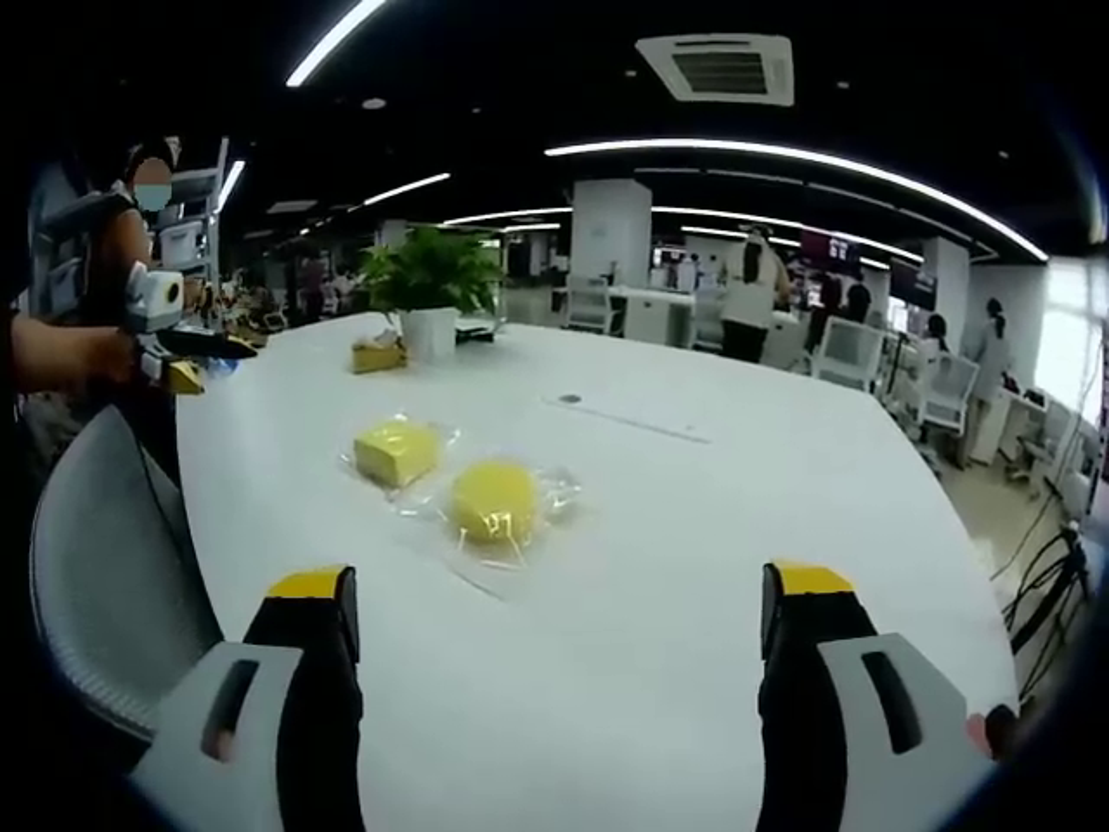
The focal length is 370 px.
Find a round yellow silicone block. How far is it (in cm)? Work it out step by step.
Pixel: (494, 503)
Edge pixels: (453, 501), (536, 501)
Apparent size = 536 - 453 = 83 px
Real size ≈ 7.4 cm
Depth = focal length · real size / apparent size = 370 · 7.4 / 83 = 33.0 cm
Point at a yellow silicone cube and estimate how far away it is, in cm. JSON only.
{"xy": [394, 451], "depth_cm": 36.6}
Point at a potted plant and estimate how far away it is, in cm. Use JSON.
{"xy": [434, 278], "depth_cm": 77.4}
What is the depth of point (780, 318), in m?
2.506
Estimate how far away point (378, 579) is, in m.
0.251
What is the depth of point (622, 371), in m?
0.814
